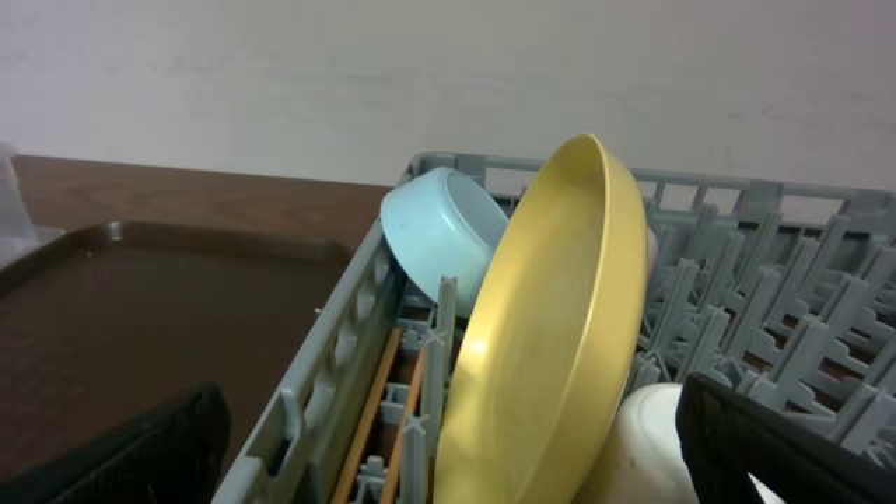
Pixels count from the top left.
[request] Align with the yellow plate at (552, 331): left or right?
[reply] Going by the photo, right.
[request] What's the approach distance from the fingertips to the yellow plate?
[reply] Still 12.2 cm.
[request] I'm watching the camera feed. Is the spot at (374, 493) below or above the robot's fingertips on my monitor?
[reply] The spot at (374, 493) appears below the robot's fingertips in the shot.
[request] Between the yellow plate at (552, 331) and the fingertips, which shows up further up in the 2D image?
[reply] In the 2D image, the yellow plate at (552, 331) appears further up.
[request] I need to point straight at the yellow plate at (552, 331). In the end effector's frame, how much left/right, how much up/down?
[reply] You'd move 5.4 cm right and 6.2 cm down.
